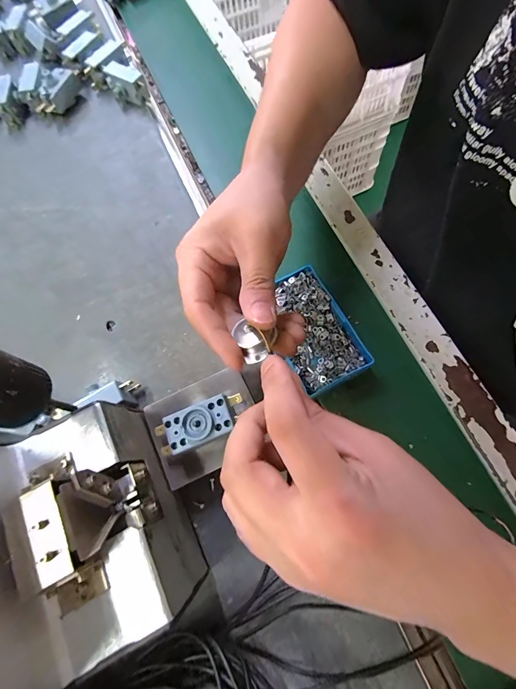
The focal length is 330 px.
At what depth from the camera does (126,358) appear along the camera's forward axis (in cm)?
30.2

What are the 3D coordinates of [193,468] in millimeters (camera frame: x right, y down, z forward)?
(-46, 90, 244)

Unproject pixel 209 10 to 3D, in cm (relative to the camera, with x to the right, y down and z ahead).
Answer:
(-12.1, -85.9, 83.8)

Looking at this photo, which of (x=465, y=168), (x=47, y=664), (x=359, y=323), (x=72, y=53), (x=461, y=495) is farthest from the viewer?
(x=72, y=53)

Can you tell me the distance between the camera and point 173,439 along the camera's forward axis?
23.5 cm

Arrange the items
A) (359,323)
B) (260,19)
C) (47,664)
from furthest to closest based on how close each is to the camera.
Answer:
(260,19) → (359,323) → (47,664)

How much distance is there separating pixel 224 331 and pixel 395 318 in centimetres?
20.9

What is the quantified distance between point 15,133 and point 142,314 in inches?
11.56

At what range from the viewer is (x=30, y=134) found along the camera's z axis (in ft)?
1.284

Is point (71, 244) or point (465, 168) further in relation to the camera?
point (71, 244)

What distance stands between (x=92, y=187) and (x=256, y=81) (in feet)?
0.861

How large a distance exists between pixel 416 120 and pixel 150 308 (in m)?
0.296

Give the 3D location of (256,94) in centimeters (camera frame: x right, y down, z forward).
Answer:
(-0.1, -32.8, 42.8)

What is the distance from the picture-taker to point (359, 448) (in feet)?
0.513

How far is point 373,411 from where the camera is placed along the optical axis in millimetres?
295

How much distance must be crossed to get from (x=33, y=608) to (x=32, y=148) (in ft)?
1.452

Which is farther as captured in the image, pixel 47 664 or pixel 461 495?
pixel 461 495

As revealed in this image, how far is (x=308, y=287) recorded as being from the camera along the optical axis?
31.6cm

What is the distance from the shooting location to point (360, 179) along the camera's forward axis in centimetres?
112.7

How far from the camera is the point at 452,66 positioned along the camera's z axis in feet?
0.723

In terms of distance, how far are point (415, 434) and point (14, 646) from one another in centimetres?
28.8

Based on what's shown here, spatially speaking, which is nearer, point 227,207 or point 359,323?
point 227,207

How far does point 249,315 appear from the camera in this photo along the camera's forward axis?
0.584ft
